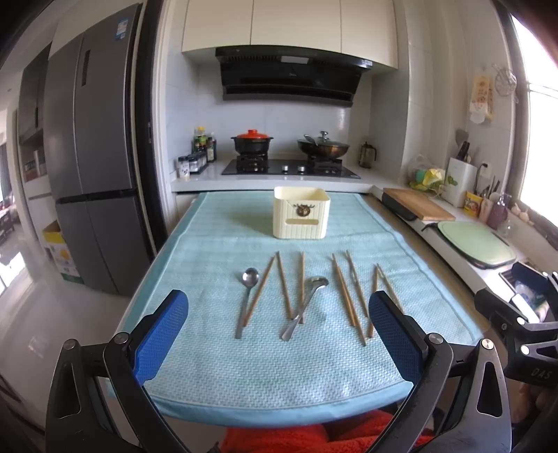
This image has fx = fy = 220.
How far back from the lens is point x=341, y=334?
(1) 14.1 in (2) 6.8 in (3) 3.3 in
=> (1)
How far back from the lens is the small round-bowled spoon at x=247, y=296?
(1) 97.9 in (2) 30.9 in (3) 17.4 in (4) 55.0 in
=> (3)
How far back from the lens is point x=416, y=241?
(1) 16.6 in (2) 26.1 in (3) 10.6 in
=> (2)
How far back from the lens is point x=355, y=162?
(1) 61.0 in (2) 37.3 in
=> (1)
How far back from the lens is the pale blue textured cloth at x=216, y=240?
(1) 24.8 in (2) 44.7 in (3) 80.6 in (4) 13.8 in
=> (1)
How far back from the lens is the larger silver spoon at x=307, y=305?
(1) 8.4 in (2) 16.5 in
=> (2)
